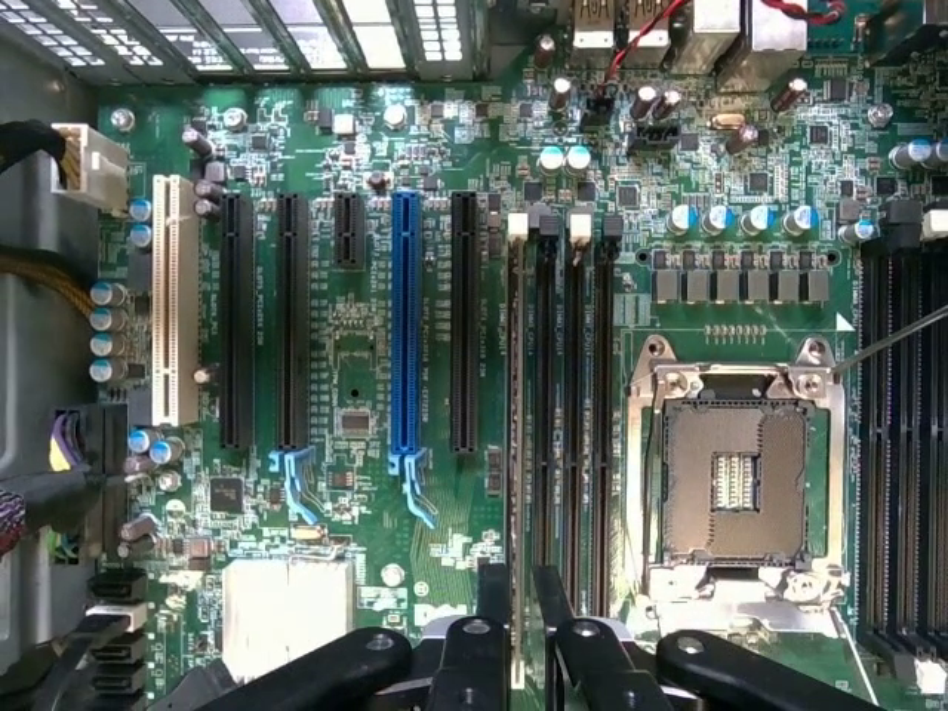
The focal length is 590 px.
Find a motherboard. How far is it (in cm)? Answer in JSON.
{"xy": [519, 319], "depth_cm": 18.7}
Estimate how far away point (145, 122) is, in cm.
21.3
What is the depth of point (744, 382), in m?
0.206
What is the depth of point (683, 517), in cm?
20.6
